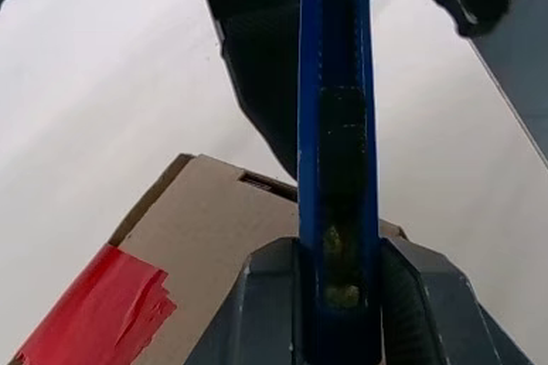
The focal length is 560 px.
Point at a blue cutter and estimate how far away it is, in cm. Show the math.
Position in the image: (332, 94)
Endpoints: (297, 131), (374, 129)
Apparent size = √((374 - 297)² + (131 - 129)²) = 77 px
True size ≈ 1.4 cm
Depth = focal length × true size / apparent size = 560 × 1.4 / 77 = 10.2 cm
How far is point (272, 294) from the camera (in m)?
0.074
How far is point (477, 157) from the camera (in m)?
0.248
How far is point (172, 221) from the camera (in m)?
0.178
